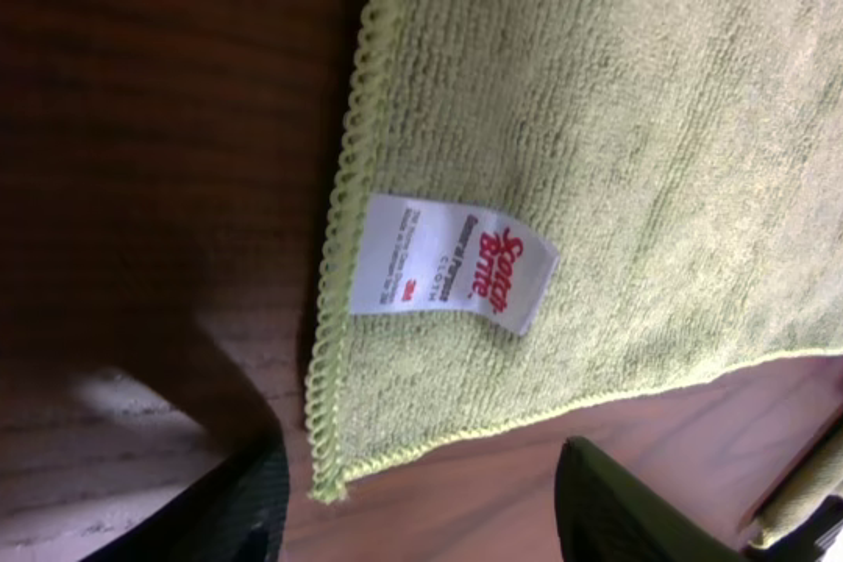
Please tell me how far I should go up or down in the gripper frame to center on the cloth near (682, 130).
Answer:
up by 5.2 cm
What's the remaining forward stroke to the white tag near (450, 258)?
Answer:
approx. 1.3 cm
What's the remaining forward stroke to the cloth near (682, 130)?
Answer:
approx. 5.1 cm
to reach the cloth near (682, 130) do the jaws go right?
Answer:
yep
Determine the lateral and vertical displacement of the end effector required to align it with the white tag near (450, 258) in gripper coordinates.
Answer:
right by 0.7 cm, up by 3.6 cm
